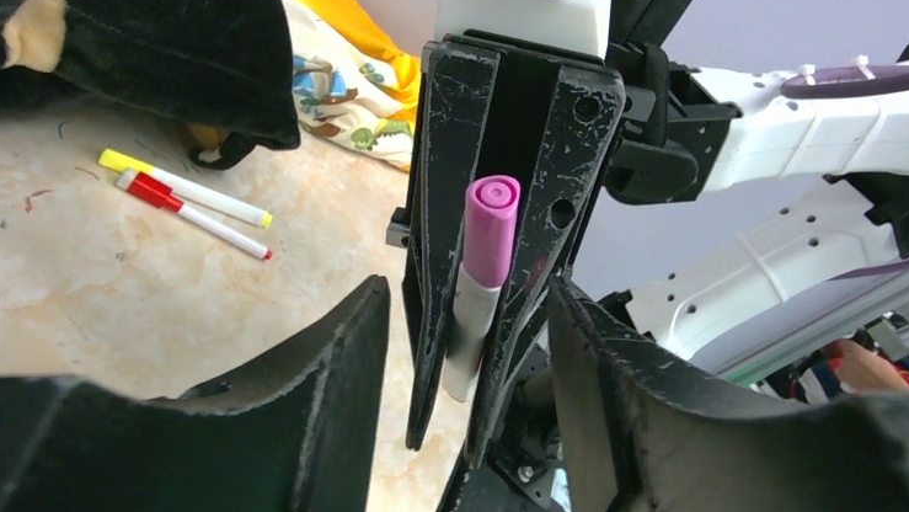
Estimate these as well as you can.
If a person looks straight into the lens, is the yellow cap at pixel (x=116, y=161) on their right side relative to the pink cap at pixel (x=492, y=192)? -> yes
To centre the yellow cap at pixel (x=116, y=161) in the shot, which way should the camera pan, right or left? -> left
